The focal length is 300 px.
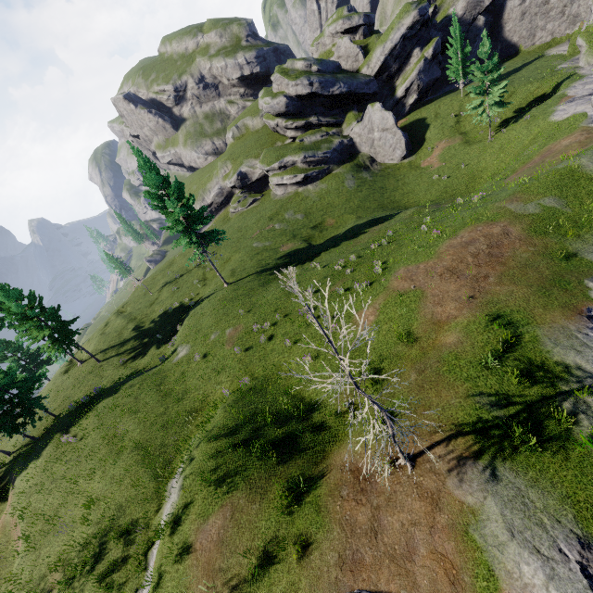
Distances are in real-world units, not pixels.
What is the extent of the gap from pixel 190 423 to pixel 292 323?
937 centimetres

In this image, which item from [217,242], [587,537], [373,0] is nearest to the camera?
[587,537]

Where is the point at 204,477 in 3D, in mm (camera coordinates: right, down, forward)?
(-3950, 7761, 12703)

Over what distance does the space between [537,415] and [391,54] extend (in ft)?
181

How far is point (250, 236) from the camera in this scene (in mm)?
42875

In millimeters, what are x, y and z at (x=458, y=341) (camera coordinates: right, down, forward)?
(7349, 2043, 13477)

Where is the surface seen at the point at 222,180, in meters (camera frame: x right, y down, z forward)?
(-14.01, -22.11, 56.38)

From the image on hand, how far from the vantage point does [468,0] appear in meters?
46.1

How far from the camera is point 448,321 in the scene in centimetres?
1489

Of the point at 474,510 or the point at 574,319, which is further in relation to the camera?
the point at 574,319

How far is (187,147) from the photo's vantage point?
6675cm

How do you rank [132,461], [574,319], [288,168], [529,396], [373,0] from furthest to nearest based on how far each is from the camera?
[373,0]
[288,168]
[132,461]
[574,319]
[529,396]

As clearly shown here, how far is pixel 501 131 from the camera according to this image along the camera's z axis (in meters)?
35.9

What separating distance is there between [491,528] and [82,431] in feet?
85.7

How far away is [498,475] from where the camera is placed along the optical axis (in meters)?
8.93

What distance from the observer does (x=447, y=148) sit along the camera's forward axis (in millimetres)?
41594

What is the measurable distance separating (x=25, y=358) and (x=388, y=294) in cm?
5095

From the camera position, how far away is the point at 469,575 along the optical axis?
776cm

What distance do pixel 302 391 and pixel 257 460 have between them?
445cm

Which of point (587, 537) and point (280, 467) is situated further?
point (280, 467)

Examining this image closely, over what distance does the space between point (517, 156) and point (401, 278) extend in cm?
2423

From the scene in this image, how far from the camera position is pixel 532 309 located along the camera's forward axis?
518 inches

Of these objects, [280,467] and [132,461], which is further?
[132,461]
